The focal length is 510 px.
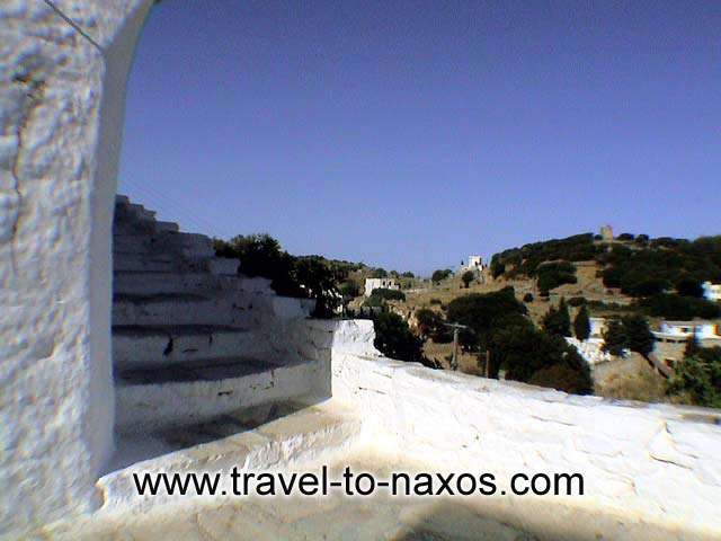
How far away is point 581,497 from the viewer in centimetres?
216

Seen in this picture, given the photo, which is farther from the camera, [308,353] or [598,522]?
[308,353]

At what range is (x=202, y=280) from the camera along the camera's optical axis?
4.27 m

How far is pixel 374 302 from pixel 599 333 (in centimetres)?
1877

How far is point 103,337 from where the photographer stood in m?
1.95

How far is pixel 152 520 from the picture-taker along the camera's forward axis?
6.40 ft

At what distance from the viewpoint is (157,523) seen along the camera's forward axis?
1.93 meters

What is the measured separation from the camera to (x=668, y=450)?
75.7 inches

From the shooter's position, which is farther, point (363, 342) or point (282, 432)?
point (363, 342)

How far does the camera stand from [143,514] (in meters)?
1.96

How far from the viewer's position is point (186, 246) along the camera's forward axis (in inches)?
184

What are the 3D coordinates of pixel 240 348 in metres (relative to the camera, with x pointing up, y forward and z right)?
(-0.51, 3.36, -0.79)

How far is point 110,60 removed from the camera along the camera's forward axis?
1.82 m

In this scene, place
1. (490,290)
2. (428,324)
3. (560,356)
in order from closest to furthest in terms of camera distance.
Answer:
1. (560,356)
2. (428,324)
3. (490,290)

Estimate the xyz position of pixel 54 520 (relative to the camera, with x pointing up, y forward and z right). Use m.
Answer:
(-0.86, 1.77, -1.06)

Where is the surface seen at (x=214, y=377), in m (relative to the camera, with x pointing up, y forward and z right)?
(-0.57, 2.73, -0.78)

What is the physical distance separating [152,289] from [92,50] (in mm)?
2564

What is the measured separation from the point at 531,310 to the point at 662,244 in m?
33.8

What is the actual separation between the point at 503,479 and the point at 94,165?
2144 mm

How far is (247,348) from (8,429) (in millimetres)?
1811

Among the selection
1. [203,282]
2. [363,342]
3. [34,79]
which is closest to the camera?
[34,79]

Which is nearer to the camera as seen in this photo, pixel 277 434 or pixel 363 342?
pixel 277 434

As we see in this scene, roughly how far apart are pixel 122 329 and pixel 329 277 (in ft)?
20.3
